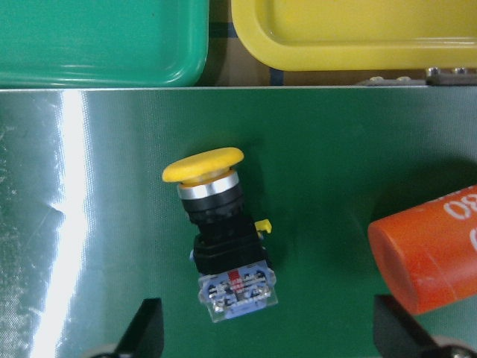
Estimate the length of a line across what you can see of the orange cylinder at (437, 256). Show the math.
Actual size ≈ 4.3 cm
Edge pixels: (419, 205), (454, 301)
Size in the image = sqrt((454 - 419)^2 + (301 - 205)^2) = 102 px
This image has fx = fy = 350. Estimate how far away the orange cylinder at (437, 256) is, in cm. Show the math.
Distance = focal length * actual size / size in the image = 350 * 4.3 / 102 = 14.8 cm
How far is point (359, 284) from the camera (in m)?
0.191
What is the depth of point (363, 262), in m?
0.189
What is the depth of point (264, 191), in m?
0.181
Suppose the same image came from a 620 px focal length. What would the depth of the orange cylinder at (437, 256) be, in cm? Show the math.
Distance = focal length * actual size / size in the image = 620 * 4.3 / 102 = 26.1 cm
